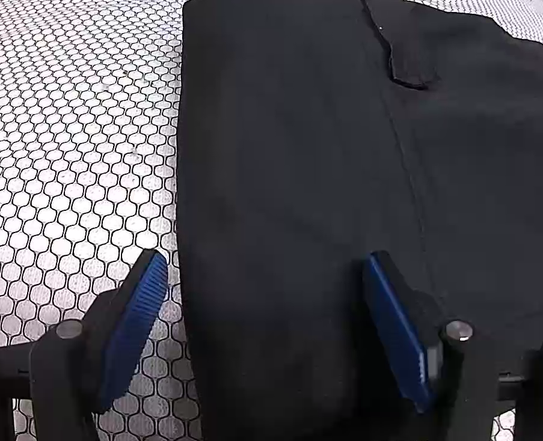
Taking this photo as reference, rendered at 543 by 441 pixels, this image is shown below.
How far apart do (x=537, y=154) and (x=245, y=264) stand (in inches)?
8.47

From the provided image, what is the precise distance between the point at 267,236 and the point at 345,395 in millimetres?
71

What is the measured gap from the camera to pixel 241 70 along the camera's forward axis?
19.5 cm

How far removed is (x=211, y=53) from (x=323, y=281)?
14.5cm

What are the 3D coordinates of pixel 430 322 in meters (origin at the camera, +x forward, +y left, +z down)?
(0.095, -0.044, 0.029)

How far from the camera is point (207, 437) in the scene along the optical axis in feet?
0.388

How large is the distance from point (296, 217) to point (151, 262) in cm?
6.5

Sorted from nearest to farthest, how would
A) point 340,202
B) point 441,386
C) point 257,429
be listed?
point 441,386 → point 257,429 → point 340,202

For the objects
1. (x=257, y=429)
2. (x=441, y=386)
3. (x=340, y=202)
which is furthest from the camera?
(x=340, y=202)

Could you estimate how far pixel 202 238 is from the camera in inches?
5.99

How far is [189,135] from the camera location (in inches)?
7.01

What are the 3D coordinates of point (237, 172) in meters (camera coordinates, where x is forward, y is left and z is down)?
(0.167, 0.015, -0.021)

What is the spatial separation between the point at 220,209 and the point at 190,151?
3.6 cm

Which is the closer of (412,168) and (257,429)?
(257,429)

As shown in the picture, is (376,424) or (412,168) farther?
(412,168)

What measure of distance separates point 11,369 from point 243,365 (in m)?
0.079

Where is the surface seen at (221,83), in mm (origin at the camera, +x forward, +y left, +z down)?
(191, 27, -73)

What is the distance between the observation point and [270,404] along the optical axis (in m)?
0.122

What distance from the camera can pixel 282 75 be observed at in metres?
0.198

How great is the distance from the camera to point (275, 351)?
5.15 inches

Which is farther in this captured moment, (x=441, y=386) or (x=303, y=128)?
(x=303, y=128)

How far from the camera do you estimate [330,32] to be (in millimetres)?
223

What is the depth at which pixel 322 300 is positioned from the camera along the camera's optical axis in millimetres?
143
